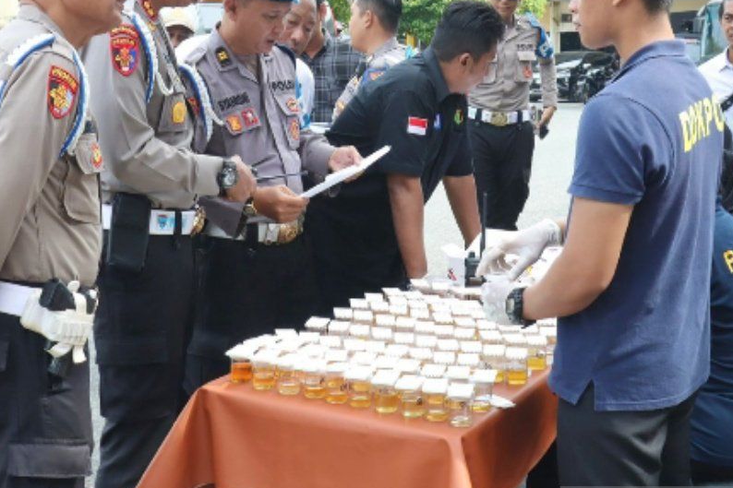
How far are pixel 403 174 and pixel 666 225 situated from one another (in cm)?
176

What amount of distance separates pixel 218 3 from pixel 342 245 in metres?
8.26

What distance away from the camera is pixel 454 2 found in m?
4.23

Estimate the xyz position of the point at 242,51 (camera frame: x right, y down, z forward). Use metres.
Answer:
(-0.42, -0.66, 3.67)

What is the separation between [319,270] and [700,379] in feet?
6.84

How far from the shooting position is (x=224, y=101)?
364 centimetres

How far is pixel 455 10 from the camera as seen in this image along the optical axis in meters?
4.02

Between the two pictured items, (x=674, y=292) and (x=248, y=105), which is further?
(x=248, y=105)

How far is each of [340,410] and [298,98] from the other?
5.69 ft

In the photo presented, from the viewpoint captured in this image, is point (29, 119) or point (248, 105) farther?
point (248, 105)

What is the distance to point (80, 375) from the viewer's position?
8.43 feet

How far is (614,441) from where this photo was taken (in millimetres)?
2317

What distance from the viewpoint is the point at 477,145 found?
7308mm

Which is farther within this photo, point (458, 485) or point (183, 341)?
point (183, 341)

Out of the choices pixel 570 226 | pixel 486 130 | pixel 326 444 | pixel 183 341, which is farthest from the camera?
pixel 486 130

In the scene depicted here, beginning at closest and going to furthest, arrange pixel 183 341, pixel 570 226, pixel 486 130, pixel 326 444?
pixel 570 226 → pixel 326 444 → pixel 183 341 → pixel 486 130

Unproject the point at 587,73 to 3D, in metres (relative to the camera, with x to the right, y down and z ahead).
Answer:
(5.62, -4.34, 27.20)

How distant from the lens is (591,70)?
2722 centimetres

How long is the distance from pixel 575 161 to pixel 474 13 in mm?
1858

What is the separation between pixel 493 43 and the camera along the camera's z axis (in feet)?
13.1

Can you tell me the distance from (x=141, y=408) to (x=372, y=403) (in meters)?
0.86

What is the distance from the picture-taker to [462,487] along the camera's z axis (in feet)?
8.13

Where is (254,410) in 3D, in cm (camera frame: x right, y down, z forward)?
(-29, 43, 280)
